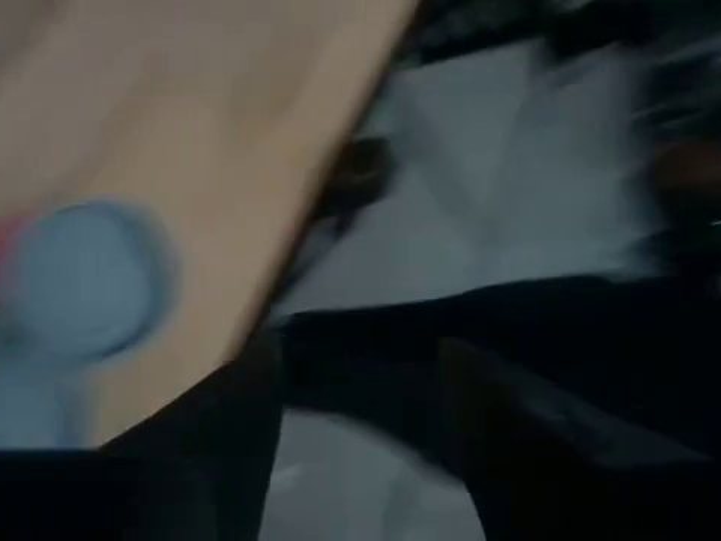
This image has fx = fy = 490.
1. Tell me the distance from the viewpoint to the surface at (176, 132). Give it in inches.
11.0
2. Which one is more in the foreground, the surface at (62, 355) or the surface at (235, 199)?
surface at (62, 355)
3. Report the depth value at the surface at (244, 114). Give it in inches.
12.5
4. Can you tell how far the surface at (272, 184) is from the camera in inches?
13.4
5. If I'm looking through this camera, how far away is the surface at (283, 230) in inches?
13.8
